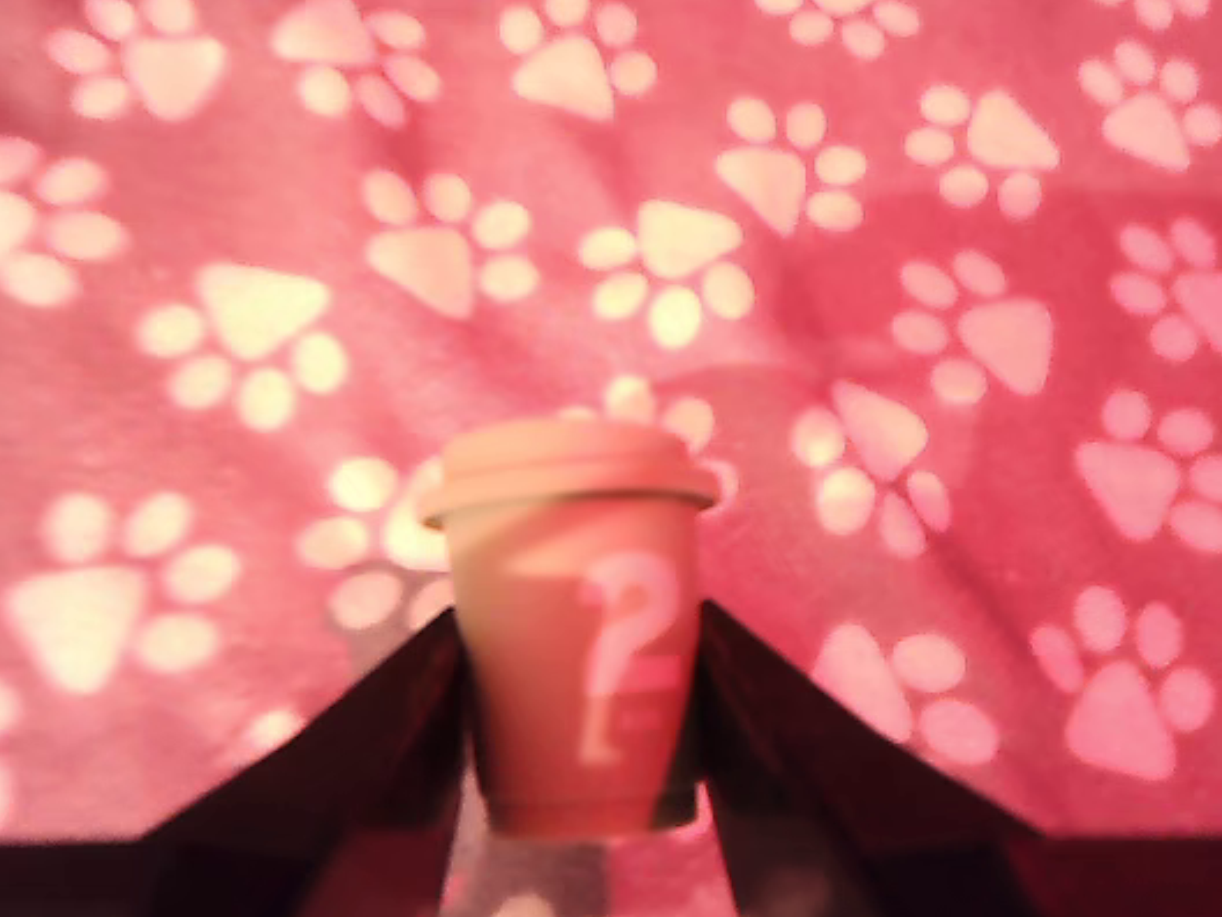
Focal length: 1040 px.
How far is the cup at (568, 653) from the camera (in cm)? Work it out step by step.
Real span: about 4.3 cm
Endpoints: (568, 420), (568, 837)
Span in the image = 837 - 420 = 417 px
Depth = focal length * real span / span in the image = 1040 * 4.3 / 417 = 10.7 cm
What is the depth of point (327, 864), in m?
0.075
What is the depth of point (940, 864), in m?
0.061
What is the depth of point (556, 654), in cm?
10.8
